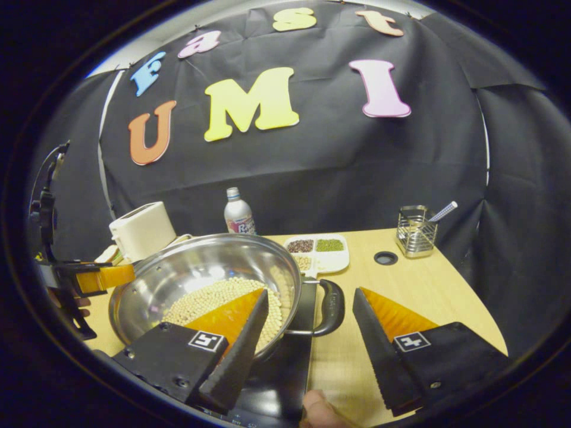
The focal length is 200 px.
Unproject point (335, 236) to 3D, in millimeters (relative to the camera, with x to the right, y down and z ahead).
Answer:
(129, 66, 480)

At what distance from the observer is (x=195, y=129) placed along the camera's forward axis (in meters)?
0.62

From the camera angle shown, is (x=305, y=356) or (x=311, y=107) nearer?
(x=305, y=356)

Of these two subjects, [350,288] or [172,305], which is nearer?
[172,305]

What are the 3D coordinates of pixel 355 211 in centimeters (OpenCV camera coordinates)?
(23.4, -1.1, 61.4)

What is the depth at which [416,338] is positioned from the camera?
53mm

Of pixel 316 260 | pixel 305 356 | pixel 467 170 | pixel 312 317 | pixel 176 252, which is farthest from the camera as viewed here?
pixel 467 170

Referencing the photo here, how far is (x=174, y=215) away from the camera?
2.454 feet

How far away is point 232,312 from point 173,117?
85.9cm

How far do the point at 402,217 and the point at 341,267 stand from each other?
189 mm

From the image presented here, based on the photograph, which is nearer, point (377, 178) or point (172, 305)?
point (172, 305)

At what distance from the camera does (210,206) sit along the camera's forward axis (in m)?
0.71

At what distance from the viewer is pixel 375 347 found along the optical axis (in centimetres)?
6.9

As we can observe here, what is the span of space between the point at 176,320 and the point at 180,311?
0.077 ft

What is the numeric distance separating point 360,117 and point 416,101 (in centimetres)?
22.9

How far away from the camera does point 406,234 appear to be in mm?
363

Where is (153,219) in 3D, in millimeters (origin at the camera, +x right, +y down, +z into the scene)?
(-448, 15, 527)

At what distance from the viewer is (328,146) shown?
22.05 inches

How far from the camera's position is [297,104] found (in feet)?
1.79

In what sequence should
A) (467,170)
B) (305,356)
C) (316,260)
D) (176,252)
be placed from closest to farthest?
(305,356) < (176,252) < (316,260) < (467,170)

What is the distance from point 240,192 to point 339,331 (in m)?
0.58

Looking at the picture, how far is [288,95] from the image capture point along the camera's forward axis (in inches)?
21.27

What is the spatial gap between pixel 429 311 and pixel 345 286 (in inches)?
6.26
